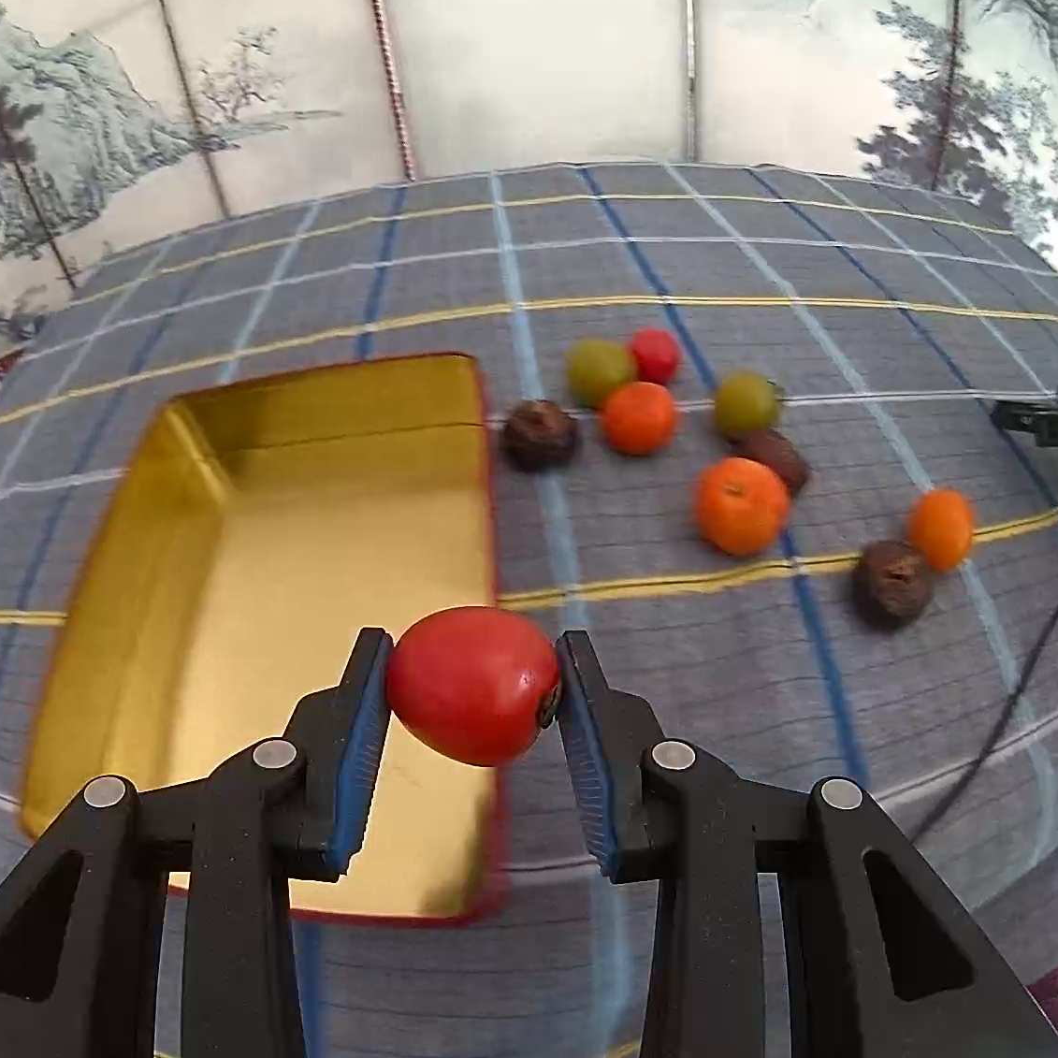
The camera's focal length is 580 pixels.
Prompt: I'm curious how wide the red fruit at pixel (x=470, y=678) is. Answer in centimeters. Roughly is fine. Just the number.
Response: 3

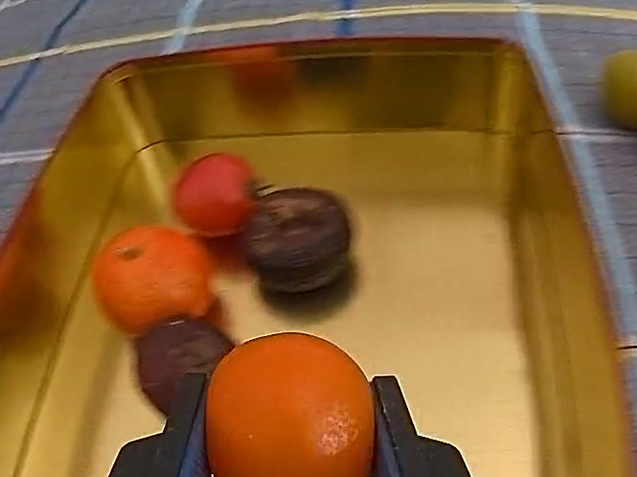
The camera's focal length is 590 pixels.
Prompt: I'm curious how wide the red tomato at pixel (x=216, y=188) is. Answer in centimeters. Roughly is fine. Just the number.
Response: 3

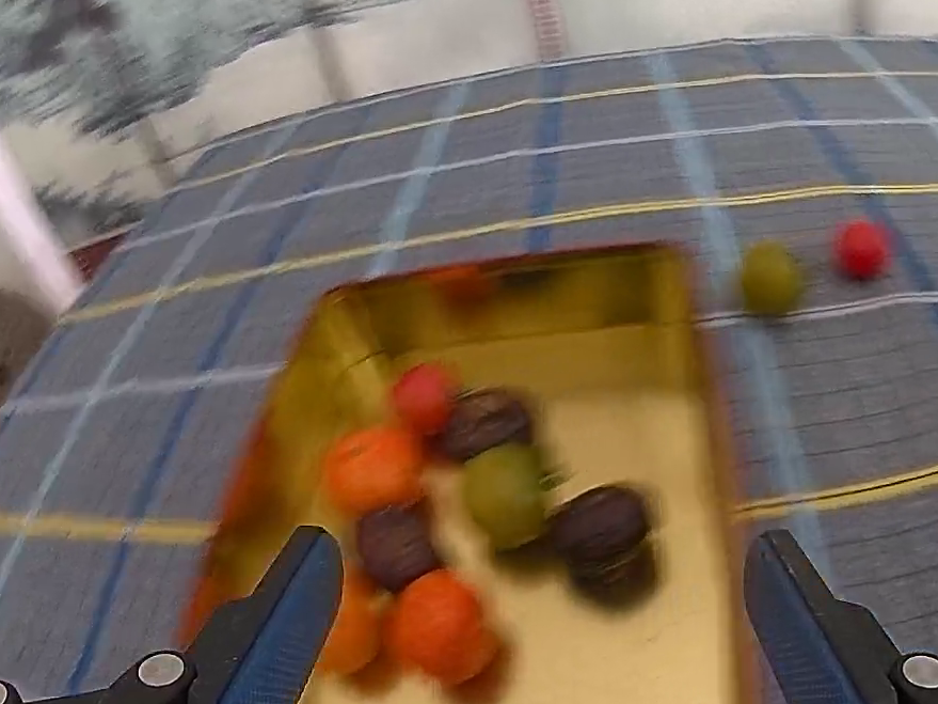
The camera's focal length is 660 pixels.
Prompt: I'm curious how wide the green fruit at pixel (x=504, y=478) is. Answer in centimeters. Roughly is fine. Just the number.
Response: 3

